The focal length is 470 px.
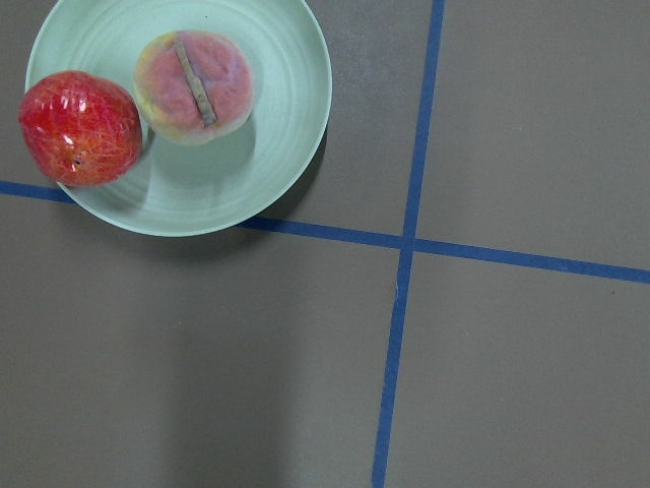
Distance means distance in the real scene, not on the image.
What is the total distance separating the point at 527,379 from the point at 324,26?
12.83 inches

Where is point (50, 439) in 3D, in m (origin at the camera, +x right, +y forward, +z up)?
(-0.209, 0.355, -0.150)

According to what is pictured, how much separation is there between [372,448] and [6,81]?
0.411 meters

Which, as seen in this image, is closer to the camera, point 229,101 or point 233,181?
point 229,101

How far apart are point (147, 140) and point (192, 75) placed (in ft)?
0.283

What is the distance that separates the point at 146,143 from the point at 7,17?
6.36 inches

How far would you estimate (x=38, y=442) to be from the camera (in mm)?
355

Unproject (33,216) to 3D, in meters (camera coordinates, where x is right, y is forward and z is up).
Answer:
(-0.230, 0.369, 0.021)

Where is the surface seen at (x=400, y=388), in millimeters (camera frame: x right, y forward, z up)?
(58, 363, -113)

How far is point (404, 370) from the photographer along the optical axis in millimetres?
364

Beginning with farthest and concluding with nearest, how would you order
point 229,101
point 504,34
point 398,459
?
1. point 504,34
2. point 398,459
3. point 229,101

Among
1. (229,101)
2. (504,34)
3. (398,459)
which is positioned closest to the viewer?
(229,101)

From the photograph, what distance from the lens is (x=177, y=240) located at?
369 mm

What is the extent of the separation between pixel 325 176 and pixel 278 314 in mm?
115

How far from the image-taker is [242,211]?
0.350 metres

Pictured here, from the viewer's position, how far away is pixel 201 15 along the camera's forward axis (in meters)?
0.379

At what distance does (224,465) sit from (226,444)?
0.015 meters

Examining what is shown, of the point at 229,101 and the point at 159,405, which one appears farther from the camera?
the point at 159,405

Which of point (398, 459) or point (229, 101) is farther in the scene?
point (398, 459)

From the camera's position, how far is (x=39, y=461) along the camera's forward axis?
0.354m

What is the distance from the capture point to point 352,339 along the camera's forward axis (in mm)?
365

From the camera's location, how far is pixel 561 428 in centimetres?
36.2

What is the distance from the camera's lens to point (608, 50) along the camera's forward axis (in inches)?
15.26
